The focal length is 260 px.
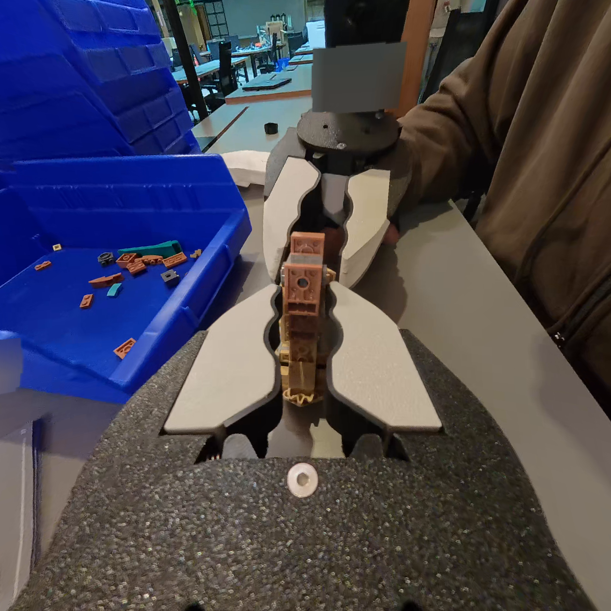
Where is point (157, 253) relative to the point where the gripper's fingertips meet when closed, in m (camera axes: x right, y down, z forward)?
(-0.174, -0.052, 0.158)

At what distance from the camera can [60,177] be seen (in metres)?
0.281

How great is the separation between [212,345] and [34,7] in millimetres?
345

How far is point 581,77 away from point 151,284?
0.392 m

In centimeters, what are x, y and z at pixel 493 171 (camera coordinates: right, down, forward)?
(22.9, -16.4, 31.4)

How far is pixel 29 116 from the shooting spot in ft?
0.868

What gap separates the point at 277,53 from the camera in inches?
191.61

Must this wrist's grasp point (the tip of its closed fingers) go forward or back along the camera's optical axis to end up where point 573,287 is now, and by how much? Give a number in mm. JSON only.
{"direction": "forward", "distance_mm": 49}

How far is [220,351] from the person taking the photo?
0.279 feet

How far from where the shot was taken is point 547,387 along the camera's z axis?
17.1 cm

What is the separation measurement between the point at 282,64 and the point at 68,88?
584.7 centimetres

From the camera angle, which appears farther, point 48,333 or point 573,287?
point 48,333

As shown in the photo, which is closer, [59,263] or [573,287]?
[573,287]

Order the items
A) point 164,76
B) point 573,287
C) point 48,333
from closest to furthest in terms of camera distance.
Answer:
1. point 573,287
2. point 48,333
3. point 164,76

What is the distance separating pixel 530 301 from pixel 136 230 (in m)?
0.424

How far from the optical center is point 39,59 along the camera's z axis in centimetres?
23.3

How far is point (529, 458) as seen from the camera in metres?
0.145

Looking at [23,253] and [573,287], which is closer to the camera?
[573,287]

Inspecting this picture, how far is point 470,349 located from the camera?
7.67 inches

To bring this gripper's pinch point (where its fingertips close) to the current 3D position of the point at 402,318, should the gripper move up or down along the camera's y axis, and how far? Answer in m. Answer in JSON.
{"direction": "down", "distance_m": 0.021}

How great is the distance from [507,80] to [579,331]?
0.244 m

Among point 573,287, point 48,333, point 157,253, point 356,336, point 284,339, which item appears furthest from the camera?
point 157,253

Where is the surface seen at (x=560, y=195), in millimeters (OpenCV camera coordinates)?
(197, -85, 198)

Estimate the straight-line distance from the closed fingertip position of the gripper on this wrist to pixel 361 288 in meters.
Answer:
0.119

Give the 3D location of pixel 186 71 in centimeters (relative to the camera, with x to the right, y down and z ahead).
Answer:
(-53.0, -104.6, 114.7)

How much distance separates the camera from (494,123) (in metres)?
0.271

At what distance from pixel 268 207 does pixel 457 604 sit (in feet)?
0.564
